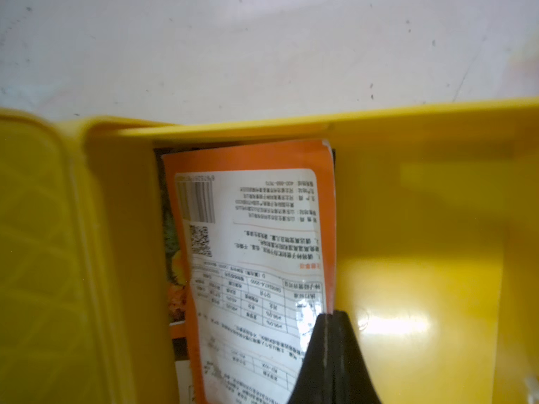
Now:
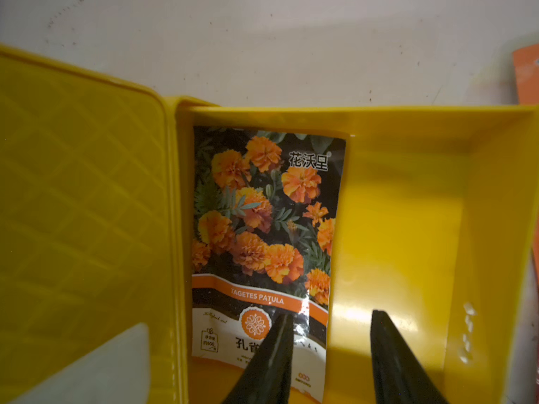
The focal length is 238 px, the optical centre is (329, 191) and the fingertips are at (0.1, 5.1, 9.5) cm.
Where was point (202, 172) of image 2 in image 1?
[169, 202]
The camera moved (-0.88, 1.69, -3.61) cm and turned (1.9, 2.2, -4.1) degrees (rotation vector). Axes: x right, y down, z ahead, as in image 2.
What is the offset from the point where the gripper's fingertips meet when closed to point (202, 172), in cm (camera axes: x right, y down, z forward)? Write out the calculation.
Match in image 1: (169, 202)
Lens distortion: small
Without the rotation = (169, 202) rotated by (-1.9, -2.2, 4.1) degrees = (154, 198)
Parallax in x = 154 - 202 = -48 px
Pixels from centre = 154 - 329 = -175 px
Depth = (focal length · move right - pixels from centre · move ahead) / parallax = (238 · (-0.88) - (-175) · (-3.61)) / (-48) = (-209.44 - 631.75) / (-48) = -841.19 / (-48) = 17.5 cm
Right of the camera = (x - centre x) · depth / focal length = (202 - 329) · 17.5 / 238 = -9.3 cm
Down from the camera = (y - centre y) · depth / focal length = (172 - 191) · 17.5 / 238 = -1.4 cm
From the fingertips = (right, down, depth) - fingertips = (-9.3, -1.4, 17.5) - (0.1, 5.1, 9.5) = (-9.4, -6.5, 8.0) cm
If I closed now, would that point be between the fingertips? no
